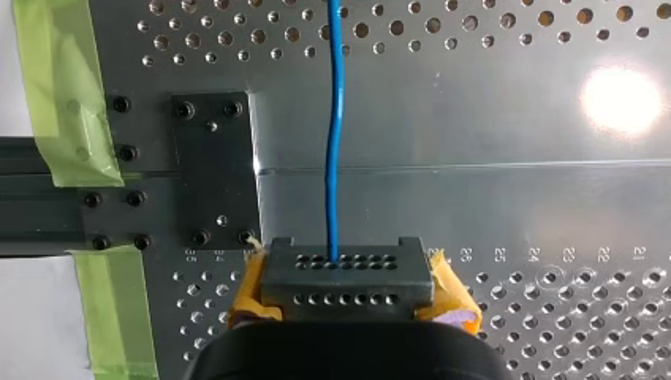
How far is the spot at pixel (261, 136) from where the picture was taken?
293 mm

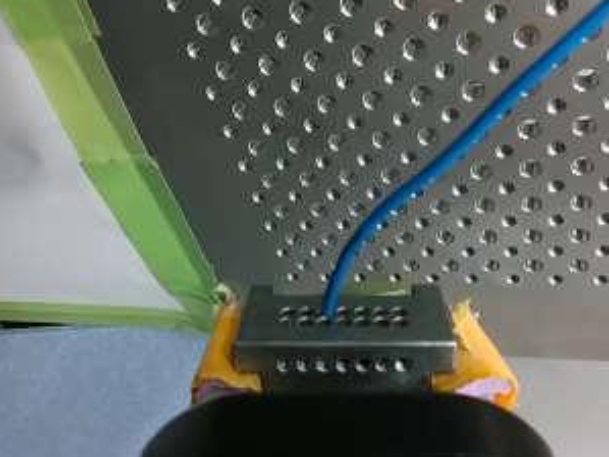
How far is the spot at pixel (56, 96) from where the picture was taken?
303 mm

